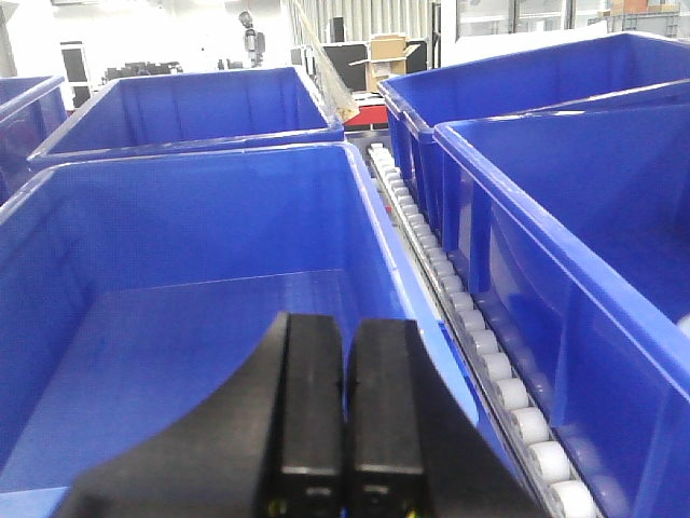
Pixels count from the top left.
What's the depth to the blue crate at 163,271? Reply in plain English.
618 millimetres, roughly.
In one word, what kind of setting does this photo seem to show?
Warehouse
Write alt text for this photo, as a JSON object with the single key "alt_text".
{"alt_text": "Dark gripper fingers above an empty blue bin, with more blue bins around it and a row of white rollers to the right."}
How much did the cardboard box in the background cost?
The photo doesn't show what the cardboard box cost.
